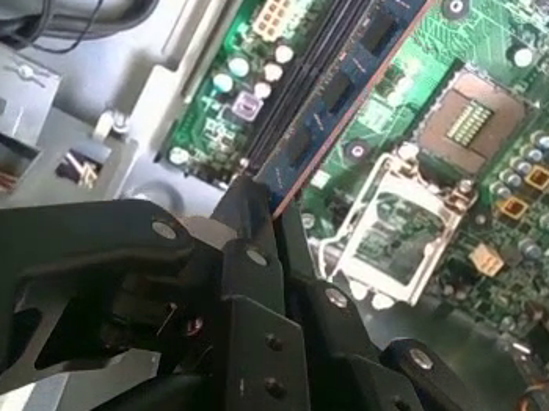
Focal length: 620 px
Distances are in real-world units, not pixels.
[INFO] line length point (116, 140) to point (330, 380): 21.6 centimetres
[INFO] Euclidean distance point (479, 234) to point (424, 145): 6.1 centimetres
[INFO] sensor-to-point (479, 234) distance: 32.3 centimetres
